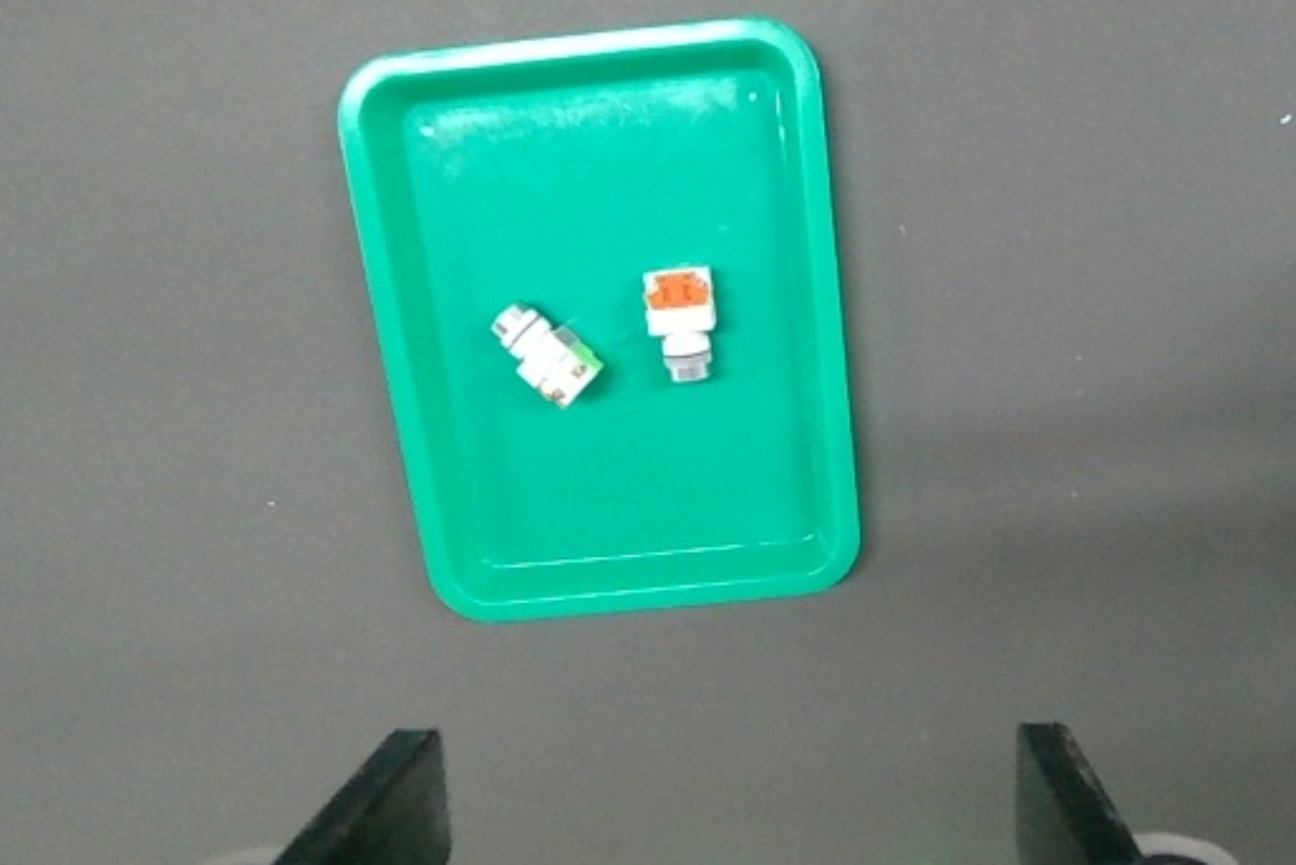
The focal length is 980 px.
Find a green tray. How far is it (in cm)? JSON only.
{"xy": [540, 172], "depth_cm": 56.1}
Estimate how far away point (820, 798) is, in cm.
66.3
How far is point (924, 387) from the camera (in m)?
0.594
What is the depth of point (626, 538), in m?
0.616
